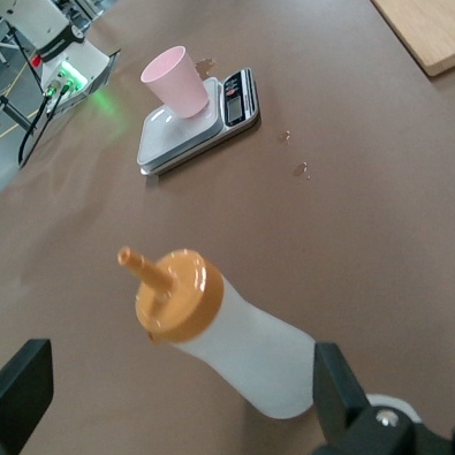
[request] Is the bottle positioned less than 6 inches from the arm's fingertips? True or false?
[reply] true
